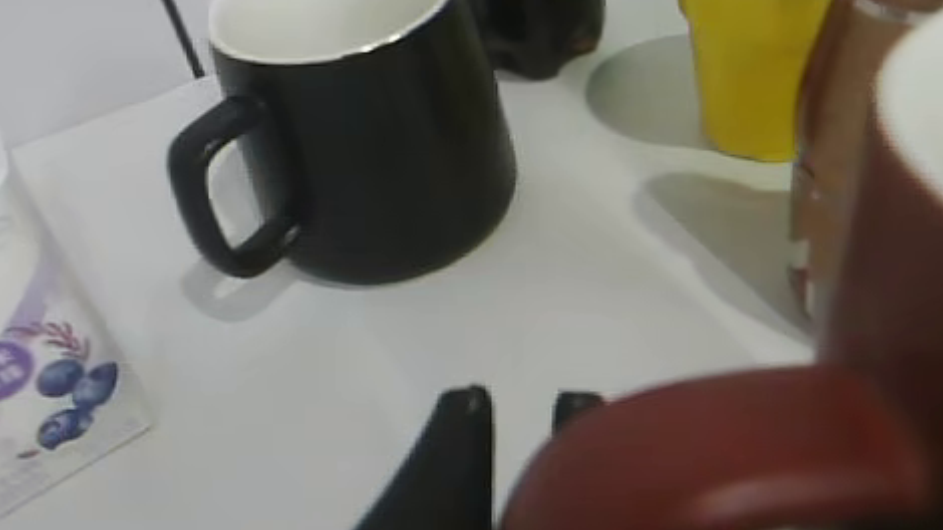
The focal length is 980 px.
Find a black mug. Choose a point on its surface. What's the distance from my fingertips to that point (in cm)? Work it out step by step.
Where the fingertips would meet: pixel (520, 487), depth: about 12.0 cm
Black mug: pixel (362, 105), depth: about 28.3 cm
Ahead = object depth - fingertip depth = 28.3 - 12.0 = 16.3 cm
Right of the fingertips: about -4.2 cm
Down from the fingertips: about -6.1 cm
Straight-line distance = sqrt(ahead^2 + right^2 + down^2) = sqrt(16.3^2 + (-4.2)^2 + (-6.1)^2) = 17.9 cm
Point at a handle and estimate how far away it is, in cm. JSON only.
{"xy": [237, 115], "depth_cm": 28.3}
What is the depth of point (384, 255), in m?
0.32
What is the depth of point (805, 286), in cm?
27.1
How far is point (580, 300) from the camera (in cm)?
30.7
